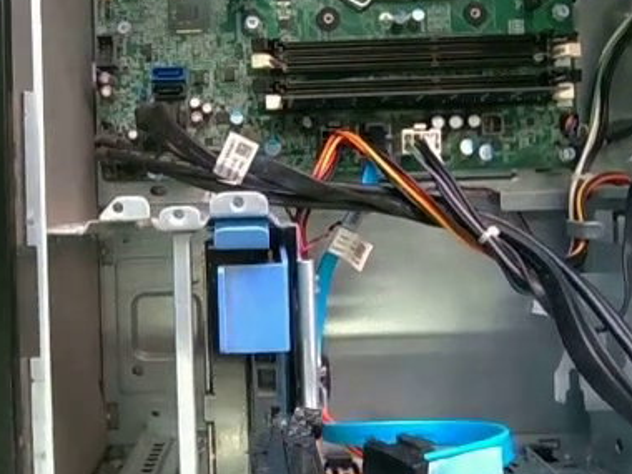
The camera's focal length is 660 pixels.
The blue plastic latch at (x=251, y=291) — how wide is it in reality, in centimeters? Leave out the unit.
2.1
